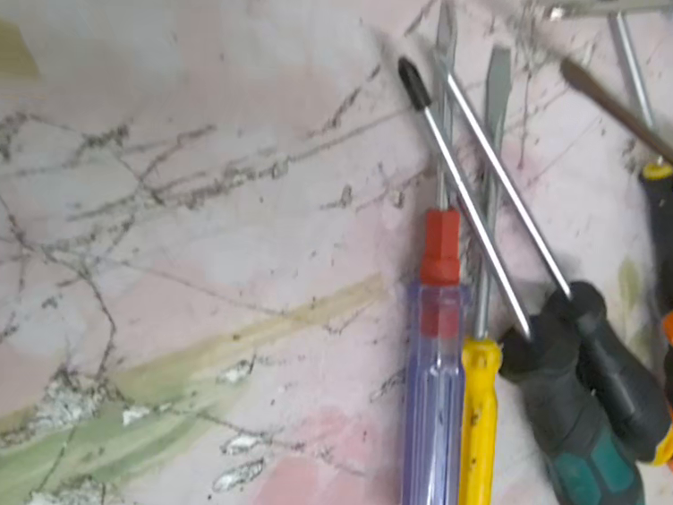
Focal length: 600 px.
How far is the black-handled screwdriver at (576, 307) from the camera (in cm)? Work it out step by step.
Physical span ≈ 16.2 cm
Edge pixels: (453, 101), (668, 460)
Apparent span = √((668 − 453)² + (460 − 101)²) = 418 px
Depth = focal length × physical span ÷ apparent span = 600 × 16.2 ÷ 418 = 23.3 cm
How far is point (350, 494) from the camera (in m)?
0.201
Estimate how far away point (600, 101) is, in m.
0.231
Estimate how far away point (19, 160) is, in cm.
14.4
